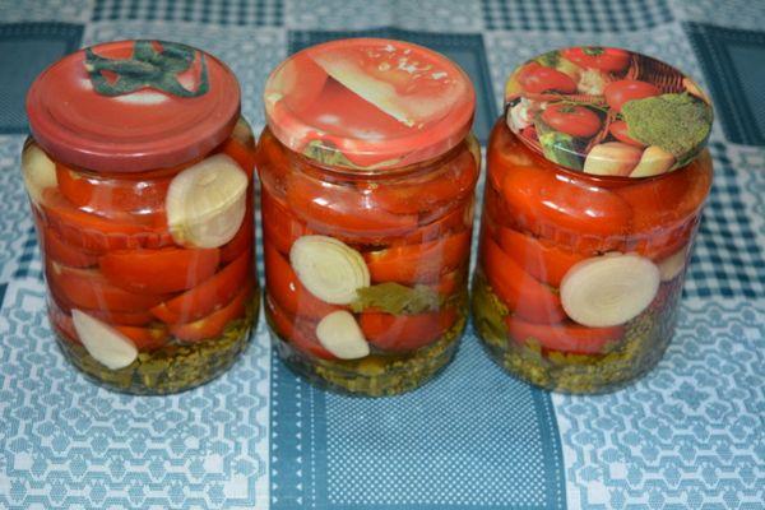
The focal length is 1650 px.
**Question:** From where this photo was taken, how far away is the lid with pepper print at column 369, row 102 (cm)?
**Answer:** ~66.8 cm.

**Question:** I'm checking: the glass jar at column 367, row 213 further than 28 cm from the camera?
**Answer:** Yep.

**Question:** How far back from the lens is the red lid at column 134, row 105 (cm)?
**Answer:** ~67.0 cm.

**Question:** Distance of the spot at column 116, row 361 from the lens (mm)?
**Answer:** ~713 mm.

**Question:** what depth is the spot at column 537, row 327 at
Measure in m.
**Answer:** ~0.715 m.

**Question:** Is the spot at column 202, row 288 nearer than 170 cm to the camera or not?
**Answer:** Yep.

